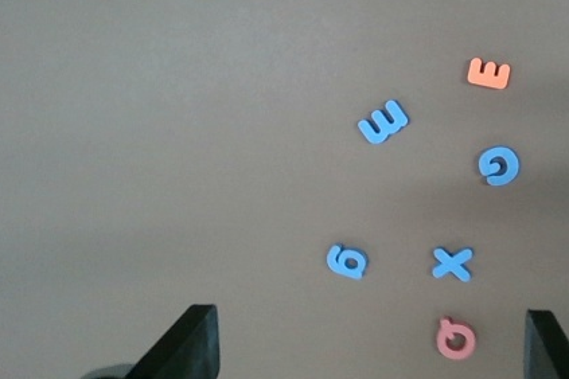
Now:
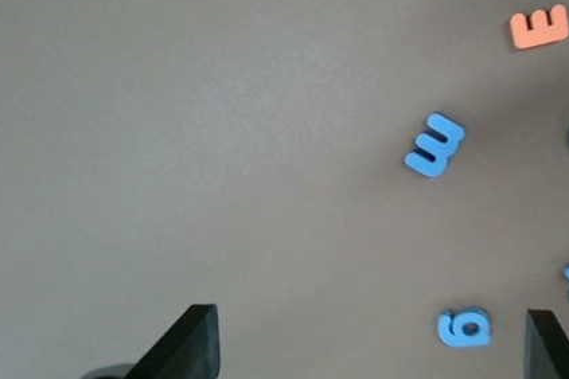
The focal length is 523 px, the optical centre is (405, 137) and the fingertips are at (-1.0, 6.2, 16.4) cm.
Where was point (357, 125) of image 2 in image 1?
[335, 85]
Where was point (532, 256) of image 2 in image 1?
[416, 229]
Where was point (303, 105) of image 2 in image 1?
[304, 54]
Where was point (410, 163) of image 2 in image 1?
[361, 127]
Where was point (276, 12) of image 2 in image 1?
out of view
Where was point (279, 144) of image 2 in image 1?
[274, 73]
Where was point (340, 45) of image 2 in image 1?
[350, 24]
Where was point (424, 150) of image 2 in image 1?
[375, 122]
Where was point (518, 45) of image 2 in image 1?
[469, 79]
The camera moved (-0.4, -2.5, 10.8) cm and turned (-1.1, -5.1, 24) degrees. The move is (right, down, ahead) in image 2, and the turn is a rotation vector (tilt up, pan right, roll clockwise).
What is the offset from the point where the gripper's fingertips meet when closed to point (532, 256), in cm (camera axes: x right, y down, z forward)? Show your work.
In image 1: (416, 229)
Lens distortion: small
Corrected for the turn = (416, 229) rotated by (1.1, 5.1, -24) degrees = (496, 198)
Shift in y = 198 − 256 = -58 px
Pixels from centre = 198 − 137 = 61 px
Depth = (focal length × move down − pixels from centre × move ahead) / shift = (523 × (-2.5) − 61 × 10.8) / (-58) = (-1307.5 − 658.8) / (-58) = -1966.3 / (-58) = 33.9 cm
Right of the camera = (x − centre x) × depth / focal length = (532 − 405) × 33.9 / 523 = 8.2 cm
Down from the camera = (y − centre y) × depth / focal length = (256 − 137) × 33.9 / 523 = 7.7 cm
Offset = (right, down, depth) − fingertips = (8.2, 7.7, 33.9) − (-1.0, 6.2, 16.4) = (9.2, 1.5, 17.5) cm
Between the fingers? no
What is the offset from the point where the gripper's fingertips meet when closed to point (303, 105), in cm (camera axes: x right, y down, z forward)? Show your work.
In image 1: (304, 54)
Lens distortion: small
Corrected for the turn = (304, 54) rotated by (1.1, 5.1, -24) degrees = (323, 83)
Shift in y = 83 − 105 = -22 px
Pixels from centre = 83 − 137 = -54 px
Depth = (focal length × move down − pixels from centre × move ahead) / shift = (523 × (-2.5) − (-54) × 10.8) / (-22) = (-1307.5 − (-583.2)) / (-22) = -724.3 / (-22) = 32.9 cm
Right of the camera = (x − centre x) × depth / focal length = (303 − 405) × 32.9 / 523 = -6.4 cm
Down from the camera = (y − centre y) × depth / focal length = (105 − 137) × 32.9 / 523 = -2.0 cm
Offset = (right, down, depth) − fingertips = (-6.4, -2.0, 32.9) − (-1.0, 6.2, 16.4) = (-5.4, -8.2, 16.5) cm
Between the fingers? no
